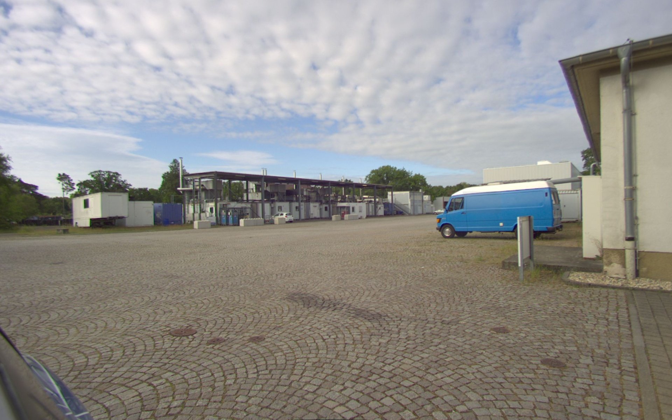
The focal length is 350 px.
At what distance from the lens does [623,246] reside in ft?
21.8

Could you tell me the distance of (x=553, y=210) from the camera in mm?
13990

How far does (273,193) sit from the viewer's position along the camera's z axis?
5718 cm

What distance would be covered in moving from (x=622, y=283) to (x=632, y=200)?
5.00 feet

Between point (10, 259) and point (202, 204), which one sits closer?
point (10, 259)

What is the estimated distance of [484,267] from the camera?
8.81 metres

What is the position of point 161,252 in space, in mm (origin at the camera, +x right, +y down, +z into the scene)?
(-8089, 2021, 16652)

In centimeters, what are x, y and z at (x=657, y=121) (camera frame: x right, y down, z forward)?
(594, -154, 635)

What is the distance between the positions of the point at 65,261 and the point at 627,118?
62.6 feet

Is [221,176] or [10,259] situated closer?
[10,259]

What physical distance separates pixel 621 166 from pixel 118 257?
1788 centimetres

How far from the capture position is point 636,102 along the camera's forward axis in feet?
21.3

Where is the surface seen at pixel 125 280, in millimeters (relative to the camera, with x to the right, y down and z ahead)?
(-5347, 1809, 9077)

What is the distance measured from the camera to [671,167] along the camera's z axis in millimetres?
6209

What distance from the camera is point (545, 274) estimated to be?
24.0 ft

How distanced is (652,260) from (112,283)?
37.9 feet

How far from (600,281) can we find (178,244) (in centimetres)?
1948

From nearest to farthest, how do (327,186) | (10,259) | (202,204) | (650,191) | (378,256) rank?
(650,191) < (378,256) < (10,259) < (202,204) < (327,186)

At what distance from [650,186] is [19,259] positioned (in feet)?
73.1

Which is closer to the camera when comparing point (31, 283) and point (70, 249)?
point (31, 283)

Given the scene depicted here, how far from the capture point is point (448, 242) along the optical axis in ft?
49.4

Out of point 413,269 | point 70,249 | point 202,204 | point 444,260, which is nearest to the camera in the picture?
point 413,269

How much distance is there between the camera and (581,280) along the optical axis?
253 inches
